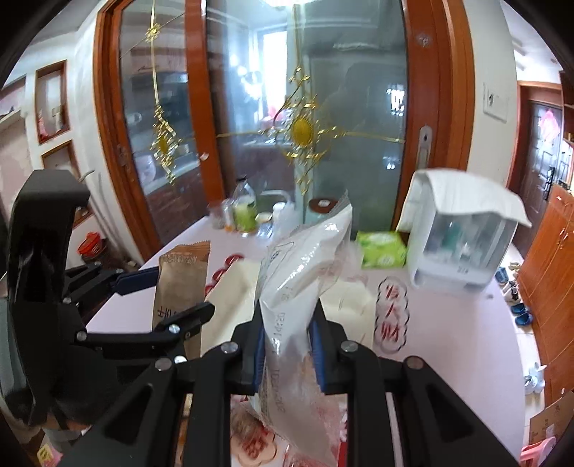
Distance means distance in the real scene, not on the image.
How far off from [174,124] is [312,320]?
966mm

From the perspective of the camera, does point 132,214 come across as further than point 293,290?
Yes

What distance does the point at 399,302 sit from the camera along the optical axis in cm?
47.2

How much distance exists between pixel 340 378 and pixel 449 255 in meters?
0.507

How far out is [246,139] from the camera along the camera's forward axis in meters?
0.645

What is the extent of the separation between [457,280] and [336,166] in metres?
0.470

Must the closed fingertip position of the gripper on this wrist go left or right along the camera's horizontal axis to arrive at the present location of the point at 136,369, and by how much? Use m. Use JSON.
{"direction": "left", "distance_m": 0.072}

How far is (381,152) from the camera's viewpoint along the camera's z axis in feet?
1.755

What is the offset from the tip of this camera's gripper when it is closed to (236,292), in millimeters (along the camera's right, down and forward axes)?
(-121, 73, 375)

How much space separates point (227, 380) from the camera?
64mm

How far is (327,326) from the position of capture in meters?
0.092

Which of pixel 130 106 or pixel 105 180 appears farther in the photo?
pixel 105 180

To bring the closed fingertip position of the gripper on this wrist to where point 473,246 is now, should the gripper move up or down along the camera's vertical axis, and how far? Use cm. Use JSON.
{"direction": "up", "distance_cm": 3.8}

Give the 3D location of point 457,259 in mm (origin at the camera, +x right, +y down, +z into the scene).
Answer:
(398, 31, 400)

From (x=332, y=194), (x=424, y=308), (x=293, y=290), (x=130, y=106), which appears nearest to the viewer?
(x=293, y=290)

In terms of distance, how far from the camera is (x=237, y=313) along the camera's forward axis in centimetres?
47.9

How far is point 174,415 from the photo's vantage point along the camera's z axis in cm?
5.0

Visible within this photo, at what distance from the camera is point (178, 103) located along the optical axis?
0.672 metres

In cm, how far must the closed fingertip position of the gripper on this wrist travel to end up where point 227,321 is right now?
37.7

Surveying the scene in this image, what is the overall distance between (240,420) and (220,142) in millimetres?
776

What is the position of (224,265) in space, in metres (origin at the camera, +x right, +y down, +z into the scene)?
(-0.184, 0.054, 0.619)

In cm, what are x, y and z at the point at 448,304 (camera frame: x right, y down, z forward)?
(41.4, 14.9, 44.1)

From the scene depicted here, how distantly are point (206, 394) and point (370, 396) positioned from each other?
49 millimetres

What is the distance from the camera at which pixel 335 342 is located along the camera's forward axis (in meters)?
0.082

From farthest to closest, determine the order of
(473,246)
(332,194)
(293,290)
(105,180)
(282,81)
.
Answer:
1. (105,180)
2. (332,194)
3. (282,81)
4. (473,246)
5. (293,290)

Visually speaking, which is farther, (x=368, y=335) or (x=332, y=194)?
(x=332, y=194)

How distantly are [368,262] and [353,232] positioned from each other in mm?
175
